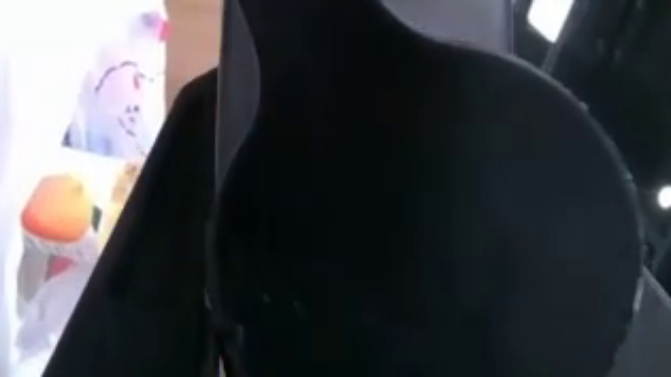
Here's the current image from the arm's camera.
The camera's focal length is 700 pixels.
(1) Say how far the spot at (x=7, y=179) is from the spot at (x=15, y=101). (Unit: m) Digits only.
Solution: 0.042
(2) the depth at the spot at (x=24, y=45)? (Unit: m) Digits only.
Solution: 0.313
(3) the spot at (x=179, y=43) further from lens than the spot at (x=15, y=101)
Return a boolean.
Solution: true
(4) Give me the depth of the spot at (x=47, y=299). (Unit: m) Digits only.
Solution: 0.534
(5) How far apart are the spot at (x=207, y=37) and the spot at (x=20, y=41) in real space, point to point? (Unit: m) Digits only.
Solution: 0.577
